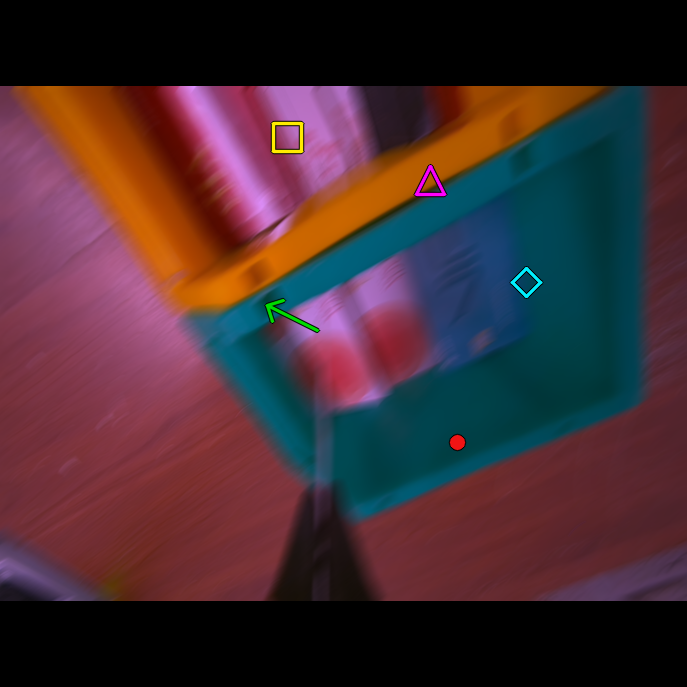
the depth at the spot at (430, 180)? ~9.0 cm.
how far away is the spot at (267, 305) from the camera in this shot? ~9.8 cm.
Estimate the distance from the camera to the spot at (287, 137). ~12.9 cm.
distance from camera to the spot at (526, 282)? ~16.4 cm.
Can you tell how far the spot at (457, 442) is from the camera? ~15.1 cm.
